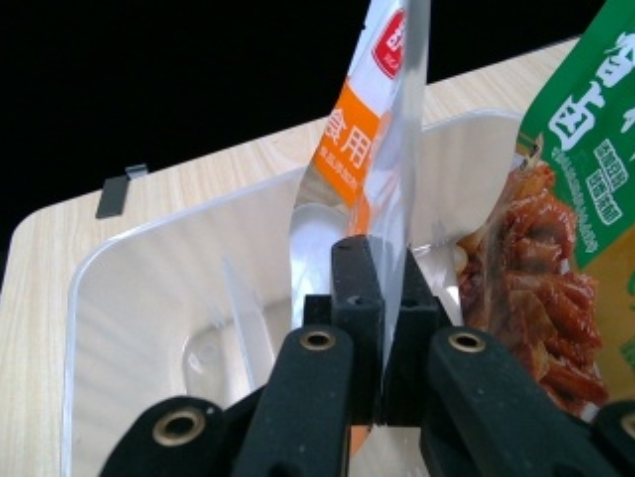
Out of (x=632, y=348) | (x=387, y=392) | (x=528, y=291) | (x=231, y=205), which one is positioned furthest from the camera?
(x=231, y=205)

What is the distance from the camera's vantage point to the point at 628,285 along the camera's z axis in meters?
0.127

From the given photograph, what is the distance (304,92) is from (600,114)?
0.730 metres

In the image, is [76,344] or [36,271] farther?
[36,271]

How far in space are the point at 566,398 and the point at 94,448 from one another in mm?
172

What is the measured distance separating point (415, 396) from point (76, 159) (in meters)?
0.922

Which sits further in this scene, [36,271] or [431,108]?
[431,108]

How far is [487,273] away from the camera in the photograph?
0.729 feet

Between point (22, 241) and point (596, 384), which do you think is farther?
point (22, 241)

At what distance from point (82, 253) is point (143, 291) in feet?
0.445

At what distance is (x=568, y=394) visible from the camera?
0.142m

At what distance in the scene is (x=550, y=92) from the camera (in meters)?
0.194

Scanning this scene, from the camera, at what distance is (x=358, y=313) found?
0.251ft

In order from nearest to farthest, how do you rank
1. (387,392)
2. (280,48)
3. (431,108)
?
(387,392) → (431,108) → (280,48)

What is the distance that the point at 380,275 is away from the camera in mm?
87

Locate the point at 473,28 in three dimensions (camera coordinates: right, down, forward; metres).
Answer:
(0.343, -0.462, 0.941)

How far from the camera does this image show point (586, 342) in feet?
0.454

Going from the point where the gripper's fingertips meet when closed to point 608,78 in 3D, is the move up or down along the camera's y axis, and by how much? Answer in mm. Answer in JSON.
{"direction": "up", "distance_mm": 68}

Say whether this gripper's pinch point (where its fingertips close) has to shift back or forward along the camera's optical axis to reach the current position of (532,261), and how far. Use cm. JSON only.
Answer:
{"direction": "forward", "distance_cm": 6.5}

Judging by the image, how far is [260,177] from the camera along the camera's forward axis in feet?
1.152

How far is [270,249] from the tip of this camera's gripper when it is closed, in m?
0.137

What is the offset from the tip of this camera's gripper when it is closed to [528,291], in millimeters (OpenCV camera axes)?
(76, 15, 62)

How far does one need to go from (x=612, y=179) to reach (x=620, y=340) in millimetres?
55

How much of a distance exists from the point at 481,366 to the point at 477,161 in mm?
205

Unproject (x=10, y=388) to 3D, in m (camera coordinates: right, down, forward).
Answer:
(-0.193, 0.094, 0.272)

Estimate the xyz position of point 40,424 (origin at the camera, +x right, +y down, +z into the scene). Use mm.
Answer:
(-164, 110, 255)

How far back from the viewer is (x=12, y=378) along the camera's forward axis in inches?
10.87
